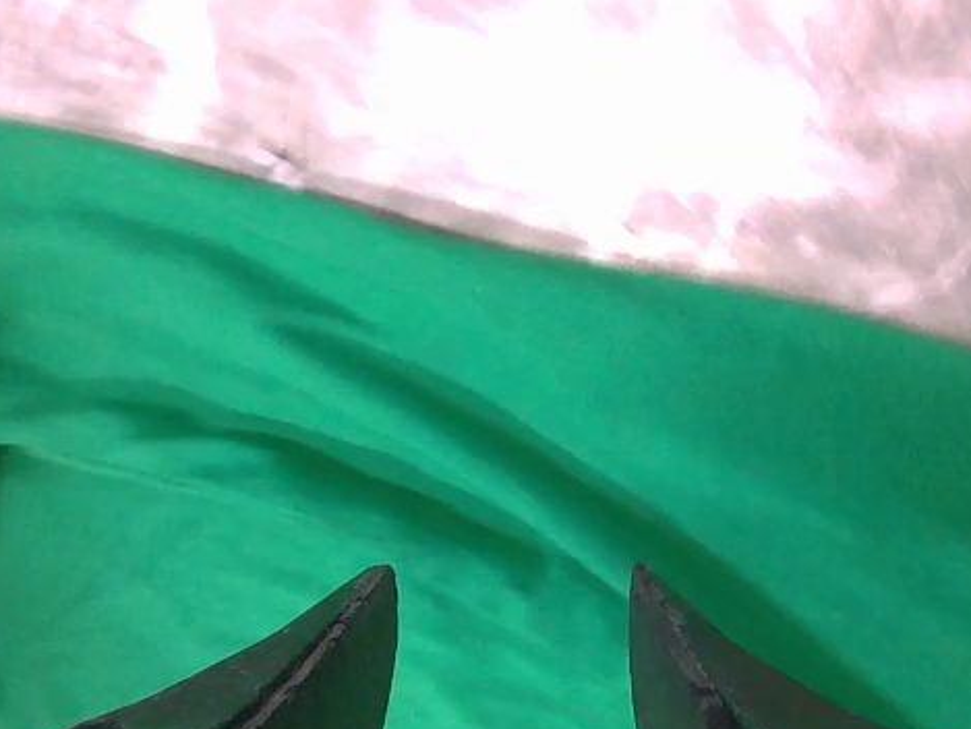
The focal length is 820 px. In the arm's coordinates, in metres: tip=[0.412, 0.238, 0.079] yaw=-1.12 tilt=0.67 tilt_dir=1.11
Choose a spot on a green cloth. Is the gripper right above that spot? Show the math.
Green cloth: at (481, 429)
Going straight down, the gripper lands at: (633, 478)
Offset right in the image ≈ -0.042 m
Offset up in the image ≈ 0.007 m
Image right, in the arm's axes = (cos(yaw), sin(yaw)) = (cos(-1.12), sin(-1.12)) = (0.436, -0.900)
Image up, in the arm's axes = (-sin(yaw), cos(yaw)) = (0.900, 0.436)
Move = offset right · image right + offset up · image up = -0.042 · (0.436, -0.900) + 0.007 · (0.900, 0.436) = (-0.012, 0.041) m
Target = tip + move = (0.412, 0.238) + (-0.012, 0.041) = (0.400, 0.279) m
Length of the move = √((-0.012)² + 0.041²) = 0.043 m
Lined up (within 0.02 m)? 0.043 ≥ 0.02, so no
